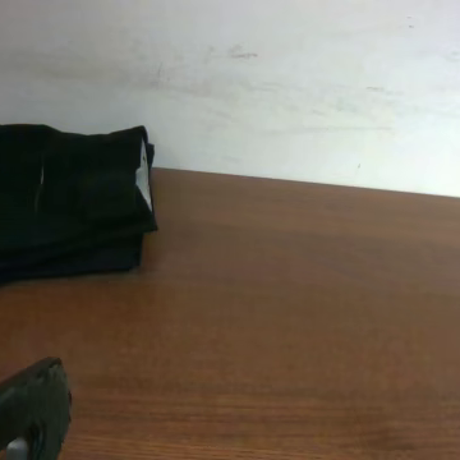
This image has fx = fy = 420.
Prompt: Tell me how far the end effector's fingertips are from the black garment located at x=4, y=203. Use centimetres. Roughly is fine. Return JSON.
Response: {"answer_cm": 42}

